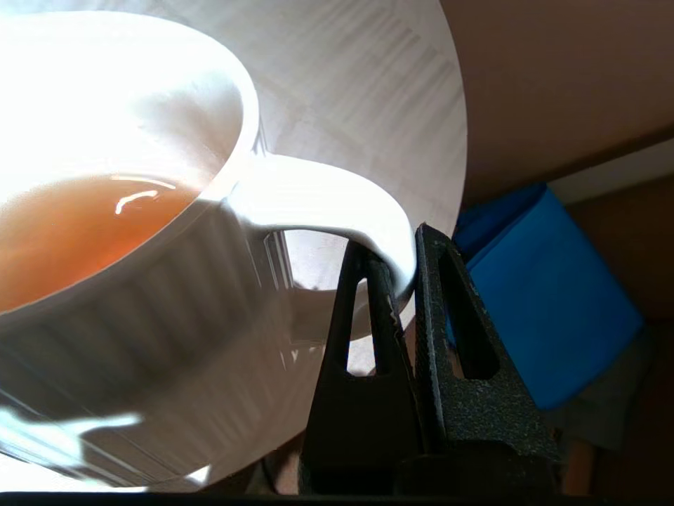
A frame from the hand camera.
### The spot at pixel (x=568, y=405) vs the spot at pixel (x=390, y=105): is the first one nearer the camera? Answer yes or no.
No.

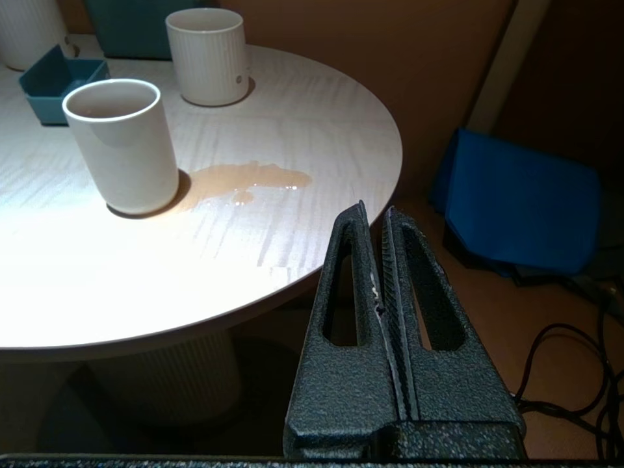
### The spot at pixel (x=178, y=130) vs the spilled puddle seen at (x=247, y=179): is the first one nearer the camera? Answer yes or no.
No.

